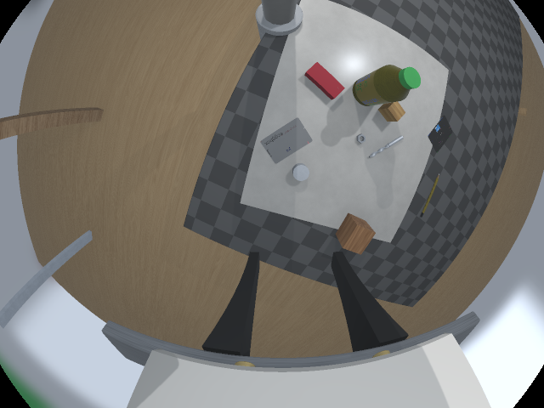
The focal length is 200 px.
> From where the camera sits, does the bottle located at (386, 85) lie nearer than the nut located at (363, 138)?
yes
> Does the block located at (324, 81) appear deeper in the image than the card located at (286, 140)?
no
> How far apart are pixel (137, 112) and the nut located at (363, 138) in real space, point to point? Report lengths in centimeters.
About 157.2 centimeters apart.
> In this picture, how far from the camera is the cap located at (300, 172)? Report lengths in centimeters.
Roughly 36.0 centimeters from the viewpoint.
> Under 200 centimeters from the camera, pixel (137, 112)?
yes
